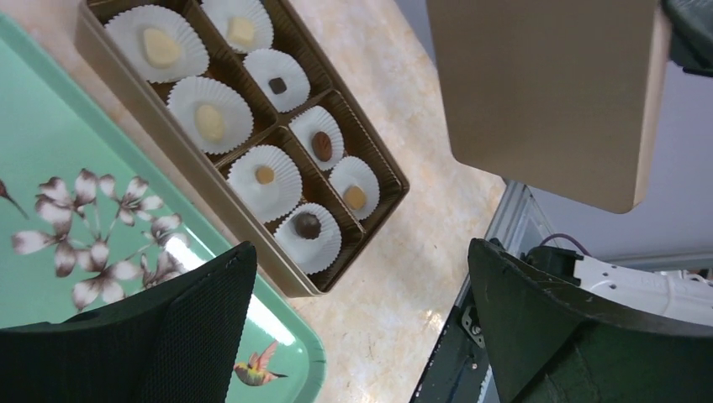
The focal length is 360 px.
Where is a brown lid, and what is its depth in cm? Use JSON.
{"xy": [551, 63], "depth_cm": 25.9}
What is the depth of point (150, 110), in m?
0.303
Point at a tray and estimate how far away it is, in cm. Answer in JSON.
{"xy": [77, 149], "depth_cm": 29.3}
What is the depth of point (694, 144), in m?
0.610
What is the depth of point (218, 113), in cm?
37.1
